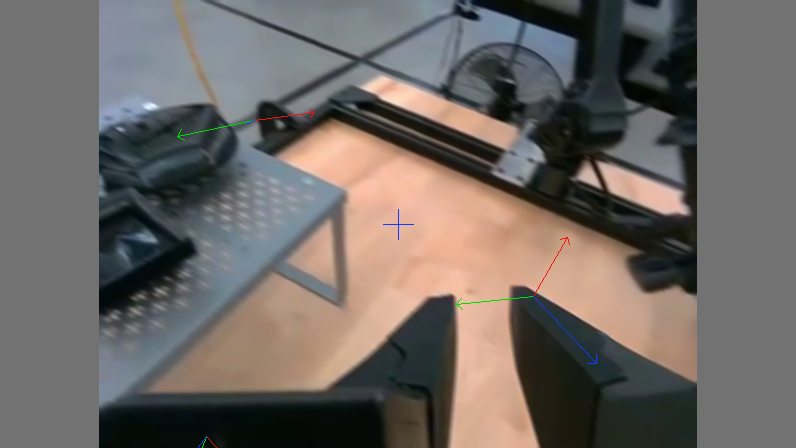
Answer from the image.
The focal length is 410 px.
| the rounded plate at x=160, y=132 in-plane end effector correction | Left: 214 mm, up: 22 mm |
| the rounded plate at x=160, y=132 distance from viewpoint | 293 mm |
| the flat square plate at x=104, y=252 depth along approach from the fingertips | 112 mm |
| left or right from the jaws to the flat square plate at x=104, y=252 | Left |
